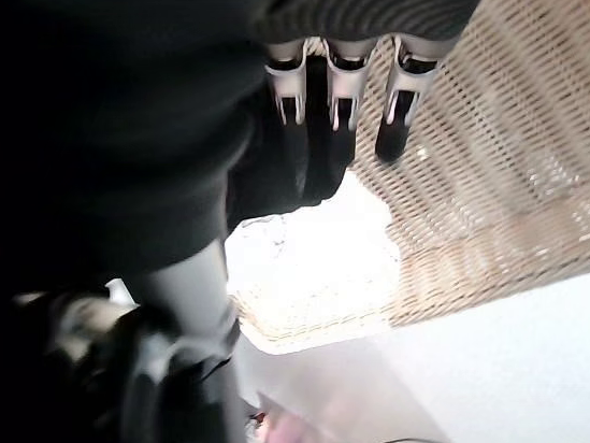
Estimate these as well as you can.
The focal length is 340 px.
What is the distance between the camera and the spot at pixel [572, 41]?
242 mm.
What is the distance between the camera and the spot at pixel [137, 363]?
106 mm.
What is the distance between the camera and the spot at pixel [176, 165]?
86 mm.
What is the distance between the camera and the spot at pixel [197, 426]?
131 mm.
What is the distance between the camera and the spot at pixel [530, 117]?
268 mm.
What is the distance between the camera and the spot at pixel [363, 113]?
311 mm.
